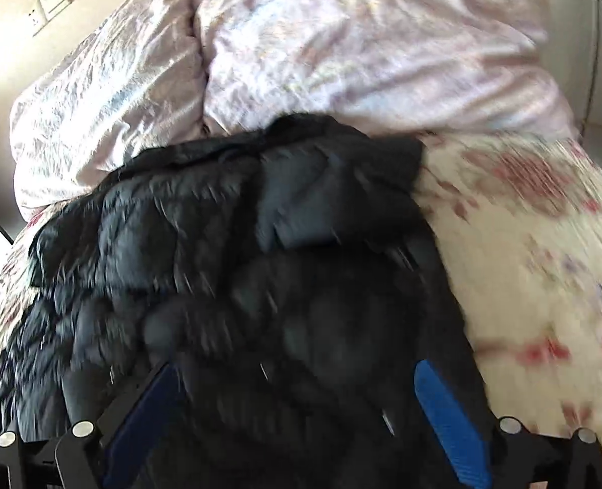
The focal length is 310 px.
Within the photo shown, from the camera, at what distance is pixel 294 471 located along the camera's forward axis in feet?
0.446

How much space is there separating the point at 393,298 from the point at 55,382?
29.4 cm

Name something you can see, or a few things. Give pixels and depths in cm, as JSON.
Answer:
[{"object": "black jacket", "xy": [247, 277], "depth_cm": 23.5}]

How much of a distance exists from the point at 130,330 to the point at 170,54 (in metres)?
0.418

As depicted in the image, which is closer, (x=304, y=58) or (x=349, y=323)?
(x=349, y=323)

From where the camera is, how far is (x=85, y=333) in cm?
22.3

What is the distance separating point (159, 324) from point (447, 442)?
0.713 ft

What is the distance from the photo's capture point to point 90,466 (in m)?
0.043

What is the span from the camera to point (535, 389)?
0.458 feet

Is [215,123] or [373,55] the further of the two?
[215,123]

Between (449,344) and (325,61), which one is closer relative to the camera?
(449,344)

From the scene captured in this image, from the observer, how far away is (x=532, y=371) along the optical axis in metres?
0.148

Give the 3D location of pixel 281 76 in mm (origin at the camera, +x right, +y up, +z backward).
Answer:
(-24, 218, -360)

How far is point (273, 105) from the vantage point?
38.7 centimetres

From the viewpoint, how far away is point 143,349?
0.207m

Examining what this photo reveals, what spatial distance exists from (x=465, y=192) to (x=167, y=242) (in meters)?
0.282

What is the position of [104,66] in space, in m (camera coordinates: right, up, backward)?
(-0.331, 0.319, -0.391)

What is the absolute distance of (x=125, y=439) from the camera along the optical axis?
0.186ft
